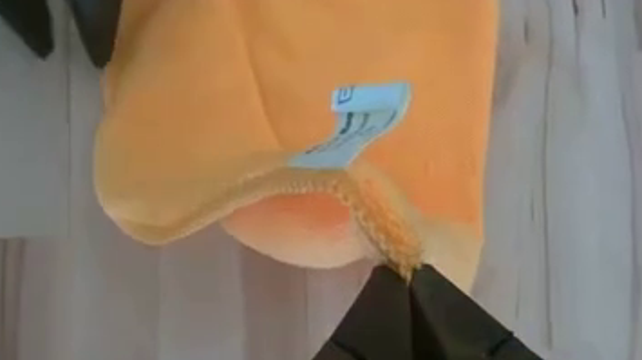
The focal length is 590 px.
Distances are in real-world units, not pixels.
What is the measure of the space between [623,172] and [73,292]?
1.083 feet

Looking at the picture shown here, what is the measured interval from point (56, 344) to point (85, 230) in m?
0.059

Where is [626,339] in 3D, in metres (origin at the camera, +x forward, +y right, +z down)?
(0.358, 0.190, 0.099)

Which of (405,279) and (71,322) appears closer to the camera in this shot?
(405,279)

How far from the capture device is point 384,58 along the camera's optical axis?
1.069 feet

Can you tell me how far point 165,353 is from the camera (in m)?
0.308

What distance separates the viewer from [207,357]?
31.2 cm

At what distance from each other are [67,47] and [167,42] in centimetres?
5.7

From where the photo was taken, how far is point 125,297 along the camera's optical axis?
0.306 m

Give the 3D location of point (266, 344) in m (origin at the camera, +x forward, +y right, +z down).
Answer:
(0.318, -0.029, 0.089)

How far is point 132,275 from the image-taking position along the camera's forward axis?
30.8cm

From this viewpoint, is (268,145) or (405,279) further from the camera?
(268,145)

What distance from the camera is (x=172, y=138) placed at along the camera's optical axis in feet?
0.942

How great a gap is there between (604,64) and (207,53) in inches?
9.77

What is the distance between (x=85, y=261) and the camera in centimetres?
30.4

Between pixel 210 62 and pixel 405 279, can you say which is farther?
pixel 210 62

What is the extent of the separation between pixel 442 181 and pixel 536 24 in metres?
0.123

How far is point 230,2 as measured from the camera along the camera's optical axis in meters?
0.309

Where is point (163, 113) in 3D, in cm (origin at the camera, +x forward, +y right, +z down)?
(29.0, -7.7, -3.3)

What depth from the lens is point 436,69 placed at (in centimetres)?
33.2

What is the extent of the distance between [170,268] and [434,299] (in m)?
0.245
